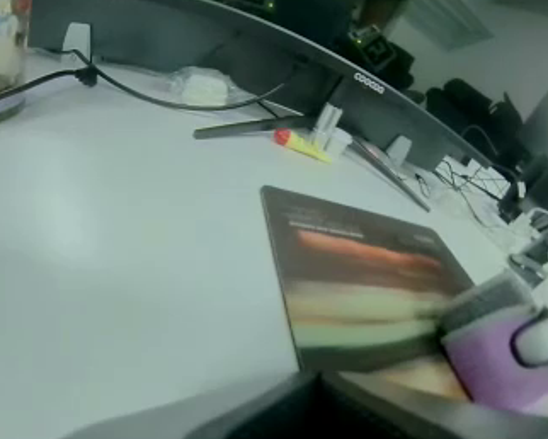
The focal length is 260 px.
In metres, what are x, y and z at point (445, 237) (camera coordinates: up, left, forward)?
(-0.020, -0.227, 0.296)

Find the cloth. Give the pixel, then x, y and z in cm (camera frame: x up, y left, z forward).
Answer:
(508,364), at (-8.1, -13.1, 9.5)

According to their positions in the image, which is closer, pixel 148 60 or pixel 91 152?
pixel 91 152

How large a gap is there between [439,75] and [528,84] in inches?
7.16

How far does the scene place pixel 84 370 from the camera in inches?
3.13

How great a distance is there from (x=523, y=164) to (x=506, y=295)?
96.9 cm

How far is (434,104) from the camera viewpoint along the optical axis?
0.984 feet

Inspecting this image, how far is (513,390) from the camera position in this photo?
0.087m

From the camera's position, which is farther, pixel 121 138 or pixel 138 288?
pixel 121 138

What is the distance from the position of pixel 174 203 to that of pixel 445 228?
34.8 centimetres

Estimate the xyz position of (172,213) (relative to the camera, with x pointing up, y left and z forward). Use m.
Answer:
(0.004, 0.064, 0.160)

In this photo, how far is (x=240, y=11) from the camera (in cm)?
22.1

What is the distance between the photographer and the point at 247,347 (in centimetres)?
11.0

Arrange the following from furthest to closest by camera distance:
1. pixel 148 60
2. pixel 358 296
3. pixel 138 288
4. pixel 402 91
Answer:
pixel 148 60
pixel 402 91
pixel 358 296
pixel 138 288

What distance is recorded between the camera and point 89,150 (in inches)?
6.99

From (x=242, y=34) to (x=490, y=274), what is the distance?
17.16 inches

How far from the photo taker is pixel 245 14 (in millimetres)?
223

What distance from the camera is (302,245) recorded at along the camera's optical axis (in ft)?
0.574
